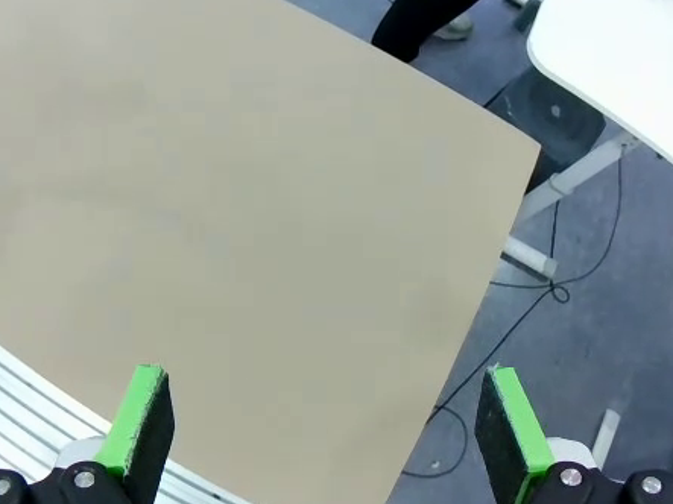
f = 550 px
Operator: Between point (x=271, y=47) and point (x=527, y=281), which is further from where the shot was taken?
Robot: point (x=527, y=281)
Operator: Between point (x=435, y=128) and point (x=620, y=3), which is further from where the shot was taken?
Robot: point (x=620, y=3)
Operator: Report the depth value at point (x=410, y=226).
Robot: 68.7 cm
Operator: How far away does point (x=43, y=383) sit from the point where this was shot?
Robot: 68.3 cm
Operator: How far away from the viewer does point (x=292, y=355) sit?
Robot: 62.4 cm
